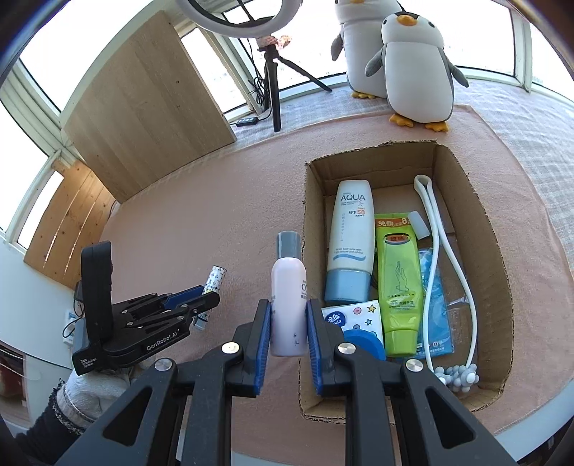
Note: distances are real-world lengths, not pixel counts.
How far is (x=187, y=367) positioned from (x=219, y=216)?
0.32 meters

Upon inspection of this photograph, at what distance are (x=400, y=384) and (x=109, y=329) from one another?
0.20 meters

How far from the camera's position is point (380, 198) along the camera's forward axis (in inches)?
9.95

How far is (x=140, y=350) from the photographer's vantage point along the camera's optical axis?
134 millimetres

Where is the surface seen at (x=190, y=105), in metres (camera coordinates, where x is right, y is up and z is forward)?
(-0.224, 0.331, 0.395)

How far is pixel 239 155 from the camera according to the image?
0.43 m

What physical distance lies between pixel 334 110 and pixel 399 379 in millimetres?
480

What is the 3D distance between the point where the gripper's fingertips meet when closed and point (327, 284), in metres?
0.09

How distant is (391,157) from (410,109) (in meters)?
0.15

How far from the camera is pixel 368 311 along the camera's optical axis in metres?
0.17

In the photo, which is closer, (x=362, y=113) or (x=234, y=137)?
(x=362, y=113)

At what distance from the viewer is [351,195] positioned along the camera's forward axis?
23.2cm

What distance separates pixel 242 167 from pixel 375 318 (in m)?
0.36

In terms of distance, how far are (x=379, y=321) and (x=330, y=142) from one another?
29.9 centimetres

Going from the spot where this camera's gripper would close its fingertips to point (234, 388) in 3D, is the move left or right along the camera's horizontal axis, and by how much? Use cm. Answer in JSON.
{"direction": "left", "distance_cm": 2.0}

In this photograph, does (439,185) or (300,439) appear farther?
(439,185)

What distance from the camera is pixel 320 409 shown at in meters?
0.14

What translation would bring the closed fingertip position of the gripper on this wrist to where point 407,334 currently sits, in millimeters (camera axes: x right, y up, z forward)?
(94, -32, 20)

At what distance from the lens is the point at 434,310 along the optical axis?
16.8 centimetres

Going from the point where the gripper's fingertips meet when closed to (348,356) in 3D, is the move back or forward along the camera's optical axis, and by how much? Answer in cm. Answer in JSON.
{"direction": "back", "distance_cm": 5.7}

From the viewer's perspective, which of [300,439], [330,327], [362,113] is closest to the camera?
[330,327]

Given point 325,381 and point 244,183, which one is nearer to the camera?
point 325,381

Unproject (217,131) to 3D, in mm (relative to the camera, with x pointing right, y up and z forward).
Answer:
(-166, 278, 454)

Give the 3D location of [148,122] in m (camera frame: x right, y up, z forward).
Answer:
(-0.361, 0.328, 0.418)

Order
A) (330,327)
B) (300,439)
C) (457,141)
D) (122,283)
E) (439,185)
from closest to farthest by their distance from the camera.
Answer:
(330,327), (300,439), (439,185), (457,141), (122,283)

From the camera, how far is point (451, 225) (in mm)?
200

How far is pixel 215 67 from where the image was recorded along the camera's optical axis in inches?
16.46
